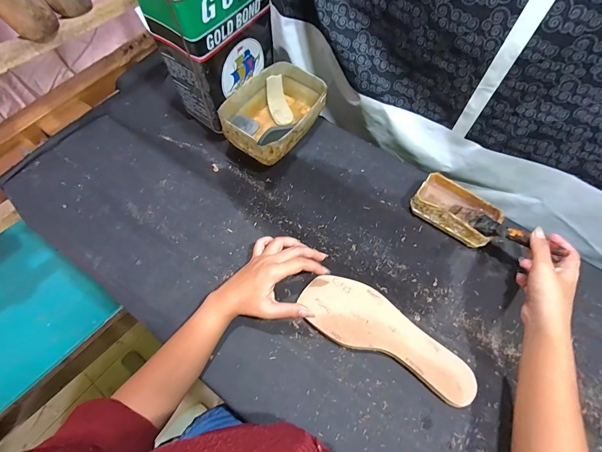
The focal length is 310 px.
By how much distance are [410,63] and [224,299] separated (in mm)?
564

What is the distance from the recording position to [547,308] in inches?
13.53

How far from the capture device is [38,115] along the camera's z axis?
58.7cm

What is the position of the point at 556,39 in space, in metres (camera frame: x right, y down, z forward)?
(0.370, -0.269, 0.455)

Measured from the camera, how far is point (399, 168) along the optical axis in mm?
569

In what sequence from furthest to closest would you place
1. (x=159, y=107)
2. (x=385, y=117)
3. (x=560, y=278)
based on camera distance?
(x=385, y=117), (x=159, y=107), (x=560, y=278)

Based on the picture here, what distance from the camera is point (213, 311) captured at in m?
0.392

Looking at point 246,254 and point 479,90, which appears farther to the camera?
point 479,90

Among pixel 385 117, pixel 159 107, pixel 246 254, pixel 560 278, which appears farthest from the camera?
pixel 385 117

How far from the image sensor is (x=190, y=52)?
0.428 m

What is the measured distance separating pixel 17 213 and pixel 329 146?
54.9 centimetres

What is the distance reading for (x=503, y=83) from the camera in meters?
0.537

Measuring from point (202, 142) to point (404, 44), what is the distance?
0.430 m

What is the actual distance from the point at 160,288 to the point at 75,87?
0.459 metres

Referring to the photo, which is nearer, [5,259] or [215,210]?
[215,210]

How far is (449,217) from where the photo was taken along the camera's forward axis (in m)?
0.468

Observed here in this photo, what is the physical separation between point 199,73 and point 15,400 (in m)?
0.723

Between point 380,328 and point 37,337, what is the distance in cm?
75.2

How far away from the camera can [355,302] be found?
43.0 cm

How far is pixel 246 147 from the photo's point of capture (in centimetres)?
51.6

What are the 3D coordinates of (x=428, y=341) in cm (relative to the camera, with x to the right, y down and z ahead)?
(16.5, 14.9, 40.6)

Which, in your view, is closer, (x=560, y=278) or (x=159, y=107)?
(x=560, y=278)

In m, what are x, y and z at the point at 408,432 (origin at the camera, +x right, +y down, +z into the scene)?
(0.129, 0.248, 0.378)
